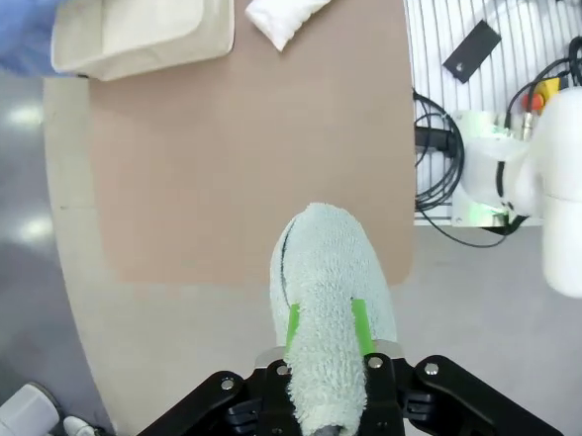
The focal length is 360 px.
Operator: How far is the brown table @ (243,160) from me, looking through this camera? A rough figure will do. Tell me briefly.
Robot: About 0.6 meters from the camera.
Operator: Which is closer to the camera if you compare the point at (61,269) and the point at (468,426)? Answer in a sentence.
Robot: The point at (468,426) is nearer.
Operator: I want to know how far the point at (523,299) is from the camera. A rough figure will do. Answer in a sentence.
Robot: It's roughly 1.3 meters from the lens.
Operator: From where this photo was taken, how far away is the point at (49,93)? A rough figure will do. Tell me briefly.
Robot: 1.6 meters.
Operator: Tell me if the point at (212,356) is nearer to the camera than 1 meter.
Robot: No.
Operator: Guess how far the point at (115,378) is from the lens. A rough figure will do. Answer in a sentence.
Robot: That's 1.9 meters.
Operator: what's the real distance the point at (49,93) to the brown table @ (243,160)
A rough figure will do. Tell me briefly.
Robot: 1.7 meters or so.
